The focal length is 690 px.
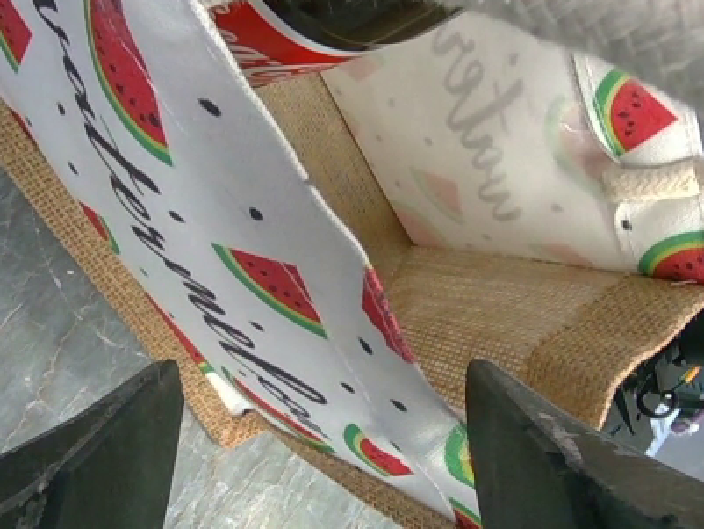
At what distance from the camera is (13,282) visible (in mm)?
224

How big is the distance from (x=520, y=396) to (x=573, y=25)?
0.230 ft

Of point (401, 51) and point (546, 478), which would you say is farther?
point (401, 51)

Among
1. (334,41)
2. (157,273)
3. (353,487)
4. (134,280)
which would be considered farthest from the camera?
(134,280)

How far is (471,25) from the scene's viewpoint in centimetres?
22.5

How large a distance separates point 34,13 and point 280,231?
0.079 m

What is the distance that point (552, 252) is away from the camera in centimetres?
26.0

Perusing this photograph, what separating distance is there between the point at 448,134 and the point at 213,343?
116 mm

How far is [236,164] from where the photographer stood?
124 millimetres

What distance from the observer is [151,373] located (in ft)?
0.432

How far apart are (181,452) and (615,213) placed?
0.186 m

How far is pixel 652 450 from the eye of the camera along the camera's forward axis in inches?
21.54

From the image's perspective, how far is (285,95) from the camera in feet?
0.942

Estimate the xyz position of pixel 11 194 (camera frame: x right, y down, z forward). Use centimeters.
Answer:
(-11.2, -2.3, 22.1)

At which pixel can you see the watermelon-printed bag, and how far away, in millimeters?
[181, 125], 123 millimeters

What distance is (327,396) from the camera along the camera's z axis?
18.0 centimetres

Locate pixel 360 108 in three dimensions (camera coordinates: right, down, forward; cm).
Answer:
(0.3, -6.5, 28.6)

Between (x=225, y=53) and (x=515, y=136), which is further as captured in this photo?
(x=515, y=136)
